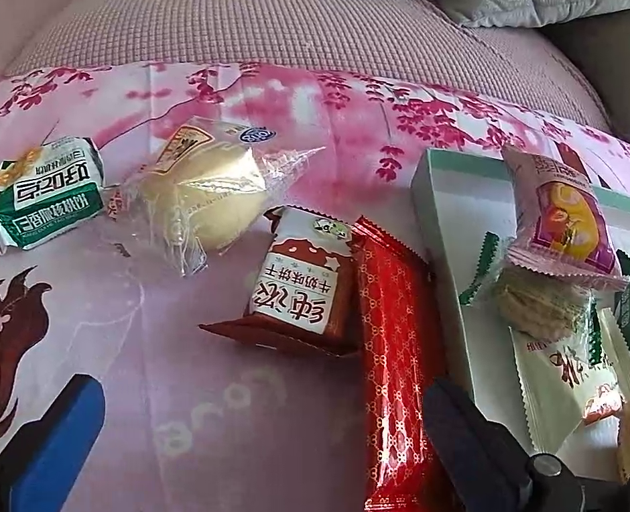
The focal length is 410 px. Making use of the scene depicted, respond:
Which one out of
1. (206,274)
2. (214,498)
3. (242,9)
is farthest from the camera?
(242,9)

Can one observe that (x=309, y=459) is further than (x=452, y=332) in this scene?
No

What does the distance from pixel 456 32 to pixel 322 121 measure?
263mm

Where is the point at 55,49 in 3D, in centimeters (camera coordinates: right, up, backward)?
(-25.5, 21.5, -31.7)

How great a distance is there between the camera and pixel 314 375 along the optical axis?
0.168m

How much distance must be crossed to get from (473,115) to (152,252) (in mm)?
270

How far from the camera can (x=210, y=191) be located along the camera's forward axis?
16.3cm

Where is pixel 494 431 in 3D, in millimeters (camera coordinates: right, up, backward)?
(44, -41, -85)

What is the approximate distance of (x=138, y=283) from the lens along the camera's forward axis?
0.178 m

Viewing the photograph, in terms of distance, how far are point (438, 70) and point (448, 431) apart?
0.348 metres

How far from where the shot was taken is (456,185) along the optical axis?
245mm

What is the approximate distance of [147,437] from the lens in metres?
0.139

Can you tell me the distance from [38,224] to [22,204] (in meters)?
0.014

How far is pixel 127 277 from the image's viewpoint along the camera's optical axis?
179 mm

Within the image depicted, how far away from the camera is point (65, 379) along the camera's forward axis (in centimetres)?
14.5

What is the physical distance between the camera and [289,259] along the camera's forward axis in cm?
17.3

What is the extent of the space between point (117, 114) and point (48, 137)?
0.050 metres

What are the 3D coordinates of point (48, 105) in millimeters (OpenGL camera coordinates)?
(-190, 113, -239)

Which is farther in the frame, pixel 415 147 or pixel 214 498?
pixel 415 147

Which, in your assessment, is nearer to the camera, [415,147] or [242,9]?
[415,147]

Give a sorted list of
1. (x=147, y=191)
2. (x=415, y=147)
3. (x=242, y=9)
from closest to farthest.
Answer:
(x=147, y=191)
(x=415, y=147)
(x=242, y=9)

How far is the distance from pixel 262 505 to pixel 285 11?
1.346ft

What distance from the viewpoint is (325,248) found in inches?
7.11
